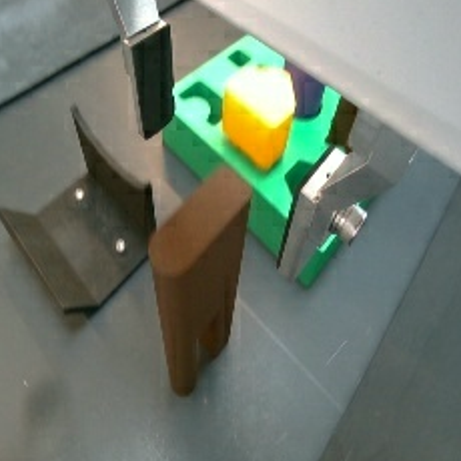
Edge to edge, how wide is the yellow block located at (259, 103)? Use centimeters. 6.8 centimeters.
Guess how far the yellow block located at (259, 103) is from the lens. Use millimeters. 284 millimeters.
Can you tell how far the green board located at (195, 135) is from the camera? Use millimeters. 345 millimeters.
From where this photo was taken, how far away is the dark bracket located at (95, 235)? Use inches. 13.0 inches.
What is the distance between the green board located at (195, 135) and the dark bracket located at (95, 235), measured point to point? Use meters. 0.135 meters.
